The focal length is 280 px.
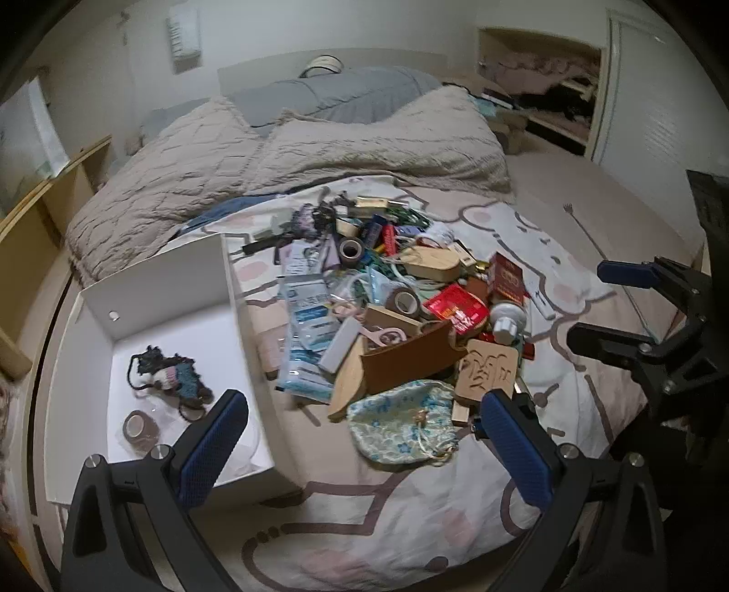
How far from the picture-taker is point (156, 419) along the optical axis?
253 millimetres

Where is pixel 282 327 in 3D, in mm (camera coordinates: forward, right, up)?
(340, -99, -21)

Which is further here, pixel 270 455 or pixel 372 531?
pixel 372 531

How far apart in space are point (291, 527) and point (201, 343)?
0.258 m

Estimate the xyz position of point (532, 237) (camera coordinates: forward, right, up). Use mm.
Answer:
(460, 333, 143)

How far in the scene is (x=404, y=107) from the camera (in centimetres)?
71.8

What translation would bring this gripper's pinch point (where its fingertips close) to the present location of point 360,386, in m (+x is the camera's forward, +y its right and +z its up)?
(0.141, -0.001, -0.040)

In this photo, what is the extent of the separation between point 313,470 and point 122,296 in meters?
0.347

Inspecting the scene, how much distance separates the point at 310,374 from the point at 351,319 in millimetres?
74

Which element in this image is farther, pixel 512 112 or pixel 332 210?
pixel 512 112

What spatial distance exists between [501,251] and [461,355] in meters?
0.259

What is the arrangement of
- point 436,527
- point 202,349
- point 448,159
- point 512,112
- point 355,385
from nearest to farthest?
point 436,527 → point 355,385 → point 202,349 → point 448,159 → point 512,112

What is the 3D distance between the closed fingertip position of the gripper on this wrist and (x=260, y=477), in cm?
10.3

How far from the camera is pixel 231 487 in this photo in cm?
15.2

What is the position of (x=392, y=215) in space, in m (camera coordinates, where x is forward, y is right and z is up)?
(0.444, 0.051, 0.157)

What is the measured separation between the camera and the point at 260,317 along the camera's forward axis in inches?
14.53

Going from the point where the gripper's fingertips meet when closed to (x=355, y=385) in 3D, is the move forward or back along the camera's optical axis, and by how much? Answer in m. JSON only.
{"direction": "forward", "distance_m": 0.142}

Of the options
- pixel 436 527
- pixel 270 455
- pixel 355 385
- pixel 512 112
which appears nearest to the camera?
pixel 270 455

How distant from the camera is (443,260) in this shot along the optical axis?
360mm

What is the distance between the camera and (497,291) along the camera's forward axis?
1.097ft

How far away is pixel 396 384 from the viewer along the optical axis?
0.899 ft

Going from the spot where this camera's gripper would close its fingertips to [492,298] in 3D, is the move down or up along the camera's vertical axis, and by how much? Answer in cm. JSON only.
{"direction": "up", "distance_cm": 5.0}

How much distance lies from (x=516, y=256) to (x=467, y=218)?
13.1 cm

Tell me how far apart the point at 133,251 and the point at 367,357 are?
0.535m

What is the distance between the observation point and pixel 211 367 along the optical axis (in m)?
0.310

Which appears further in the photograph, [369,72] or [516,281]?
[369,72]

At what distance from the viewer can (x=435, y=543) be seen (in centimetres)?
18.1
